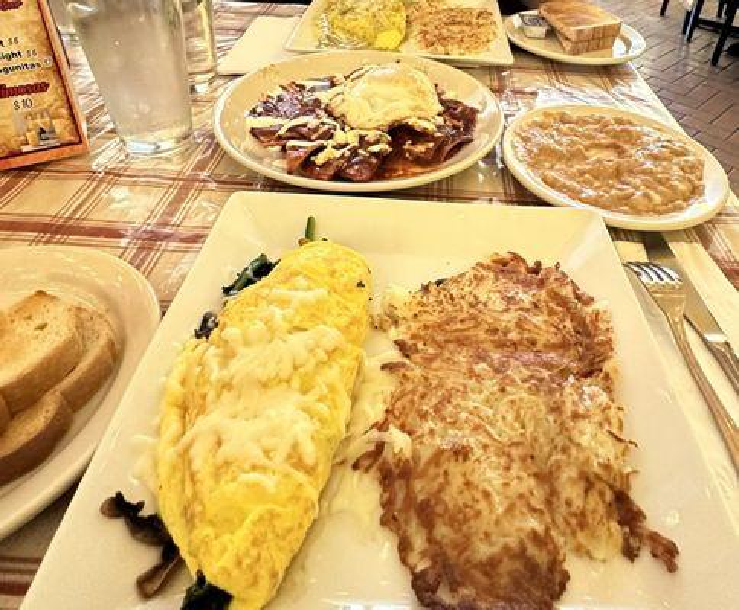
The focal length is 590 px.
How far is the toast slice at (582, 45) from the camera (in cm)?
76.7
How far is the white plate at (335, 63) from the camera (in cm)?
59.9
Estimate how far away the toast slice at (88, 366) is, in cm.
33.3
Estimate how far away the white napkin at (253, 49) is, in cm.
77.9
